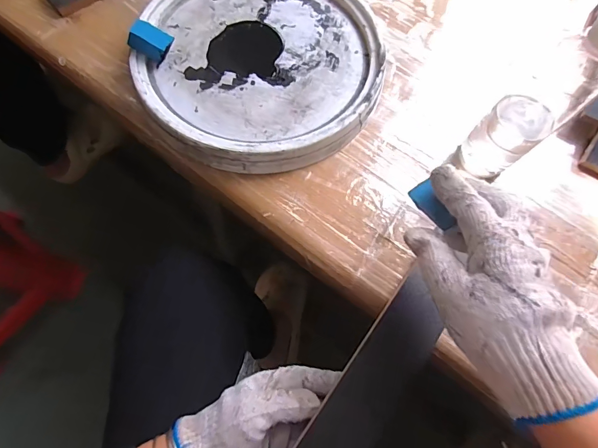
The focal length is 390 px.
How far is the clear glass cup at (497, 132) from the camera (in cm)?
40.5
